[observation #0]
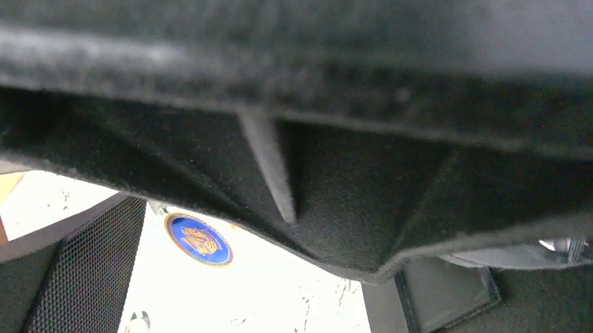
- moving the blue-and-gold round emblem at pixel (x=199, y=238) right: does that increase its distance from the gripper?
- Nope
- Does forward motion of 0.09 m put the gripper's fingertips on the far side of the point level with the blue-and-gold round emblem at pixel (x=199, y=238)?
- Yep
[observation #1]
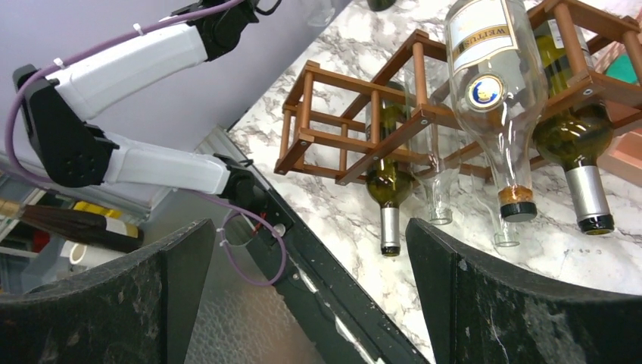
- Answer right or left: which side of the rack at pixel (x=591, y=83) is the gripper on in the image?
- Left
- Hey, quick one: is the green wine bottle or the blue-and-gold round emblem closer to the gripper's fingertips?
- The blue-and-gold round emblem
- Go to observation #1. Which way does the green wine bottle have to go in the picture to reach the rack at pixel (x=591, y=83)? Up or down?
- Up
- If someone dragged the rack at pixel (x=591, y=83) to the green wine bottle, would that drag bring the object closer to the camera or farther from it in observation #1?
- Farther
